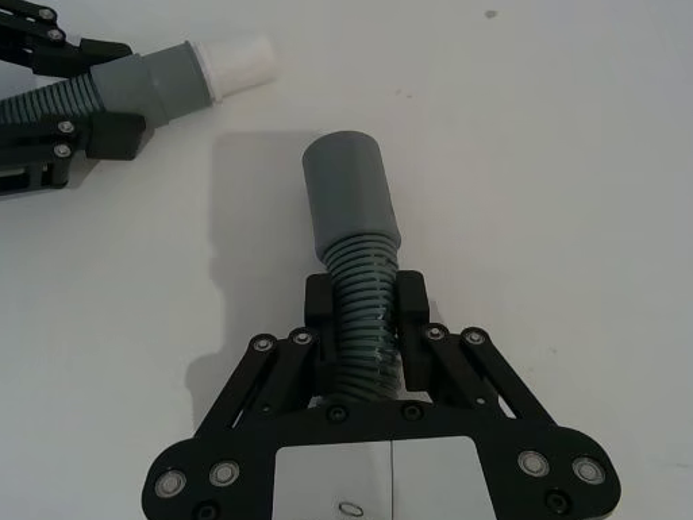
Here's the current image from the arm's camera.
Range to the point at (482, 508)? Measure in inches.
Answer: roughly 3.8 in
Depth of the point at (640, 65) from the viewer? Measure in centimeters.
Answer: roughly 18.6 cm
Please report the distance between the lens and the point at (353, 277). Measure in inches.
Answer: roughly 6.2 in
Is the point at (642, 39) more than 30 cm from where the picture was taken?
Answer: no
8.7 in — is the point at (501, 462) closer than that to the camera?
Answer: yes
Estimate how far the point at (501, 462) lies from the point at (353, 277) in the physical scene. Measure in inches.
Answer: roughly 2.7 in
